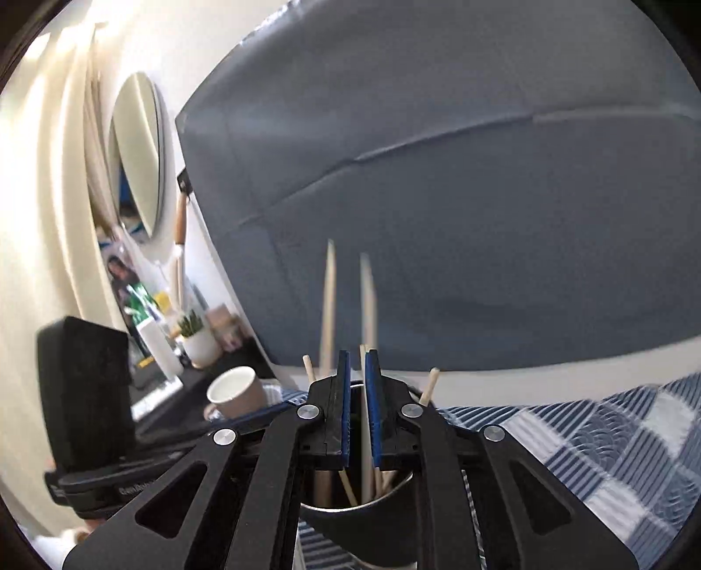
- Which is further into the scene, point x=268, y=81 or the white mug @ x=237, y=395?
= white mug @ x=237, y=395
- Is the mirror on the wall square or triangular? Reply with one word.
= Oval
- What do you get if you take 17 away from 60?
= Taking 17 away from 60 leaves 43.
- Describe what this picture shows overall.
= A black gripper reaches toward a dark container holding several light-coloured sticks, which stands on a blue and white patterned cloth. Behind it hangs a large dark grey sheet. To the left are a pale curtain and a cluttered dark surface with a plant and other small items.
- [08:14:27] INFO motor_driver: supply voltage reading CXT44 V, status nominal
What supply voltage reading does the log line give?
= CXT44 V
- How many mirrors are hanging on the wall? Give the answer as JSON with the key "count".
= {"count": 1}
